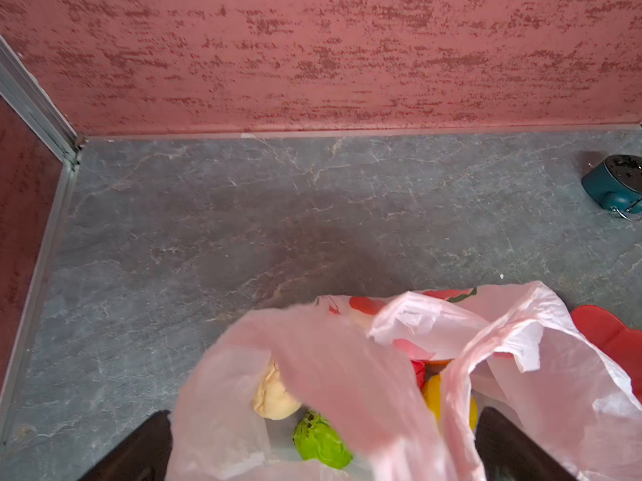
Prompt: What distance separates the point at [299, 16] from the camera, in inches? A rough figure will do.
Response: approximately 17 in

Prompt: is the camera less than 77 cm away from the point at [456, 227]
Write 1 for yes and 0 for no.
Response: 1

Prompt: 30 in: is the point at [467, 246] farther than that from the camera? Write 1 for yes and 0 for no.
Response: 0

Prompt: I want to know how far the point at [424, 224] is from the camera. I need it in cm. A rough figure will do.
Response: approximately 52 cm

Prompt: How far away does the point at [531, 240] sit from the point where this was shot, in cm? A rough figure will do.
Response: approximately 52 cm

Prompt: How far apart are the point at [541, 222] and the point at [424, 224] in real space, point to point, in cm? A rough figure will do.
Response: approximately 21 cm

